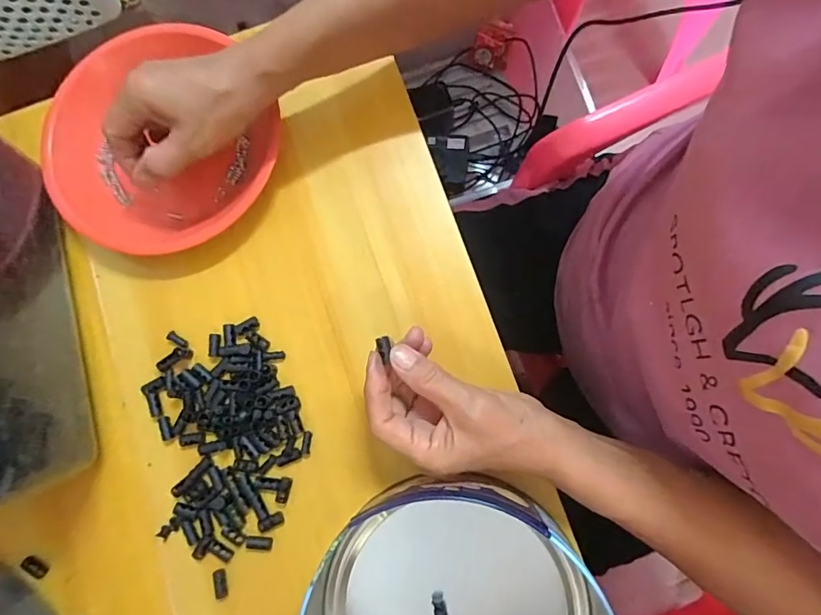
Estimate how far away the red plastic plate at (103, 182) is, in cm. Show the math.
Opposite edges: (41, 140), (279, 140)
Real span: about 19.5 cm
Span in pixels = 279 - 41 = 238 px
Focal length: about 460 px
Distance from the camera = focal length * real span / span in pixels = 460 * 19.5 / 238 = 37.7 cm
